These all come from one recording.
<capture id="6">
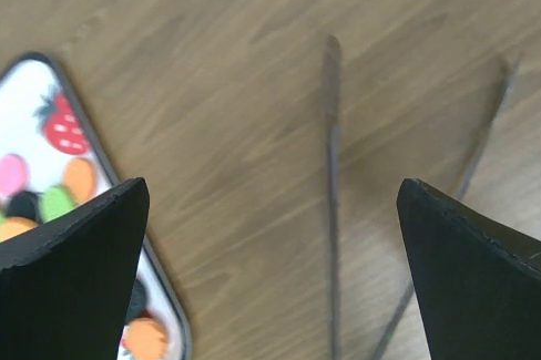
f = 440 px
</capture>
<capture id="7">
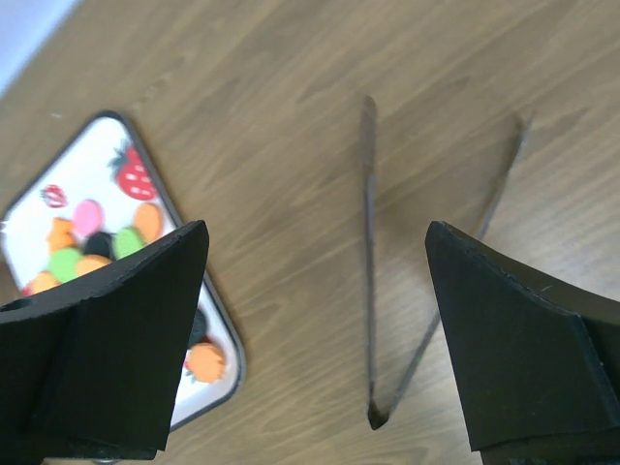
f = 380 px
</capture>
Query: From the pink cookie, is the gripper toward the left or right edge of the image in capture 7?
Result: right
